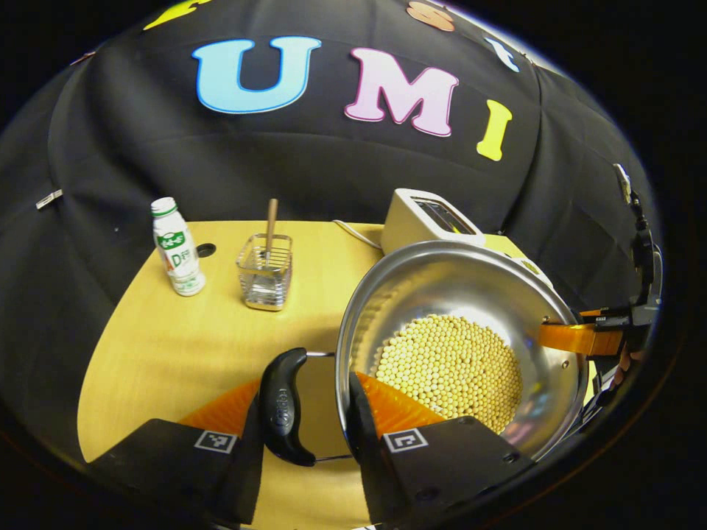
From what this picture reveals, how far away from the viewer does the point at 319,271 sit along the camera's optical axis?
1.613 feet

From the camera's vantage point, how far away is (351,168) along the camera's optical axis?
0.665 metres

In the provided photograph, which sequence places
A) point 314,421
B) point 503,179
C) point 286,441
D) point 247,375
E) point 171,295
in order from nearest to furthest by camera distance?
point 286,441
point 314,421
point 247,375
point 171,295
point 503,179

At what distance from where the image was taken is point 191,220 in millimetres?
596

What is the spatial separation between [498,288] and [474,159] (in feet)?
2.379

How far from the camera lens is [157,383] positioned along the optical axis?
0.664 feet

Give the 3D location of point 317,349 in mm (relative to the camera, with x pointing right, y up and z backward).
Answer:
(-52, -145, -339)

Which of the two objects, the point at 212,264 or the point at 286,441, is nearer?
the point at 286,441

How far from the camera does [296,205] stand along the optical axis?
0.706m

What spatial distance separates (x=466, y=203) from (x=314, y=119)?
0.670 meters

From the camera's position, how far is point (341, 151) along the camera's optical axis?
617 millimetres

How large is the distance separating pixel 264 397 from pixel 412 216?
41.5 centimetres

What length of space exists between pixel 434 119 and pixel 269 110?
489 millimetres

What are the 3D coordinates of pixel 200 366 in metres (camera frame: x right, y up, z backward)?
(-0.209, -0.164, -0.256)

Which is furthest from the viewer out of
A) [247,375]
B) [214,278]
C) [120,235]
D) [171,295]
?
[120,235]

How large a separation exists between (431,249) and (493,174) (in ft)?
2.828

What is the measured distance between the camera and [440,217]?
17.38 inches

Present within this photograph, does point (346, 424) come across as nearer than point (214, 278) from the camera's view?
Yes

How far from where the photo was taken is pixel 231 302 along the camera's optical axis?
1.216 feet

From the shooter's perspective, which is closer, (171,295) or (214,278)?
(171,295)

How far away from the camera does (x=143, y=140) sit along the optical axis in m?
0.351

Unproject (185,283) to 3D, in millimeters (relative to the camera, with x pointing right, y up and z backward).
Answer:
(-281, -34, -331)

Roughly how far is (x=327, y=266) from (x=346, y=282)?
0.064 meters
